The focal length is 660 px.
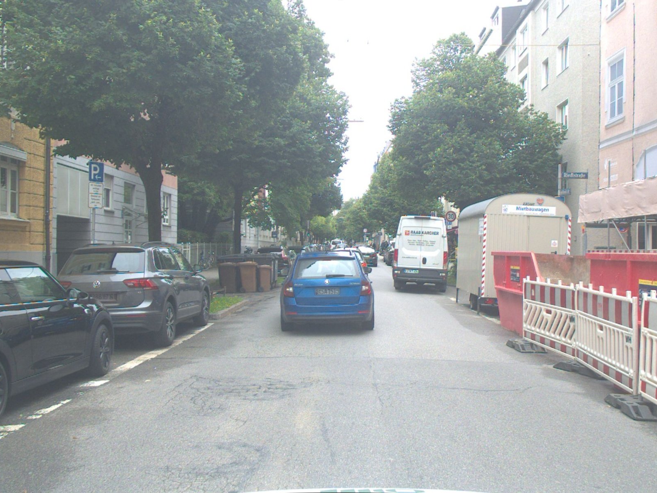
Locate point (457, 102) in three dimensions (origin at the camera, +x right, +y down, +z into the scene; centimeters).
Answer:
(569, -606, 2919)

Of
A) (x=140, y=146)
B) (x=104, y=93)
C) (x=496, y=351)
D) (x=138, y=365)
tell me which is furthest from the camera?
(x=140, y=146)

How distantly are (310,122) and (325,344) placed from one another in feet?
51.9

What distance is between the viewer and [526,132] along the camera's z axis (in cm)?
2970

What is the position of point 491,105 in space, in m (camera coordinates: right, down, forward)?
(7.24, -5.96, 29.33)

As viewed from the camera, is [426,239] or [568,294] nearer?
[568,294]

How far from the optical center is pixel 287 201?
4484 centimetres

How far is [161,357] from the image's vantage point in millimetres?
9703

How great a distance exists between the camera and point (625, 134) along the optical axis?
21098mm

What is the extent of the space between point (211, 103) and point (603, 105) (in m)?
14.5

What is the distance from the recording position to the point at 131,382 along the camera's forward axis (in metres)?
7.64

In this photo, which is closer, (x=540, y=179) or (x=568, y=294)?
(x=568, y=294)

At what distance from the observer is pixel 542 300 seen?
33.8 ft

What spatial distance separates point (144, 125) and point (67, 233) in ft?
28.1

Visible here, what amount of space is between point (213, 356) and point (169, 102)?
6.86m

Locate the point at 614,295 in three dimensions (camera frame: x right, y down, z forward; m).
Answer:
(3.24, 0.53, 7.46)

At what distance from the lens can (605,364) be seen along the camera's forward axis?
782 cm

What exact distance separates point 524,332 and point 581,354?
3.55 meters

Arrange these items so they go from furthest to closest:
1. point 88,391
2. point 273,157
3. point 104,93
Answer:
point 273,157 > point 104,93 > point 88,391

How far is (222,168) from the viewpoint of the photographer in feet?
85.2

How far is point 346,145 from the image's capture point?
28.9m

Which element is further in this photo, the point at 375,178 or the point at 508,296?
the point at 375,178

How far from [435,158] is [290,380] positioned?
22.0 meters
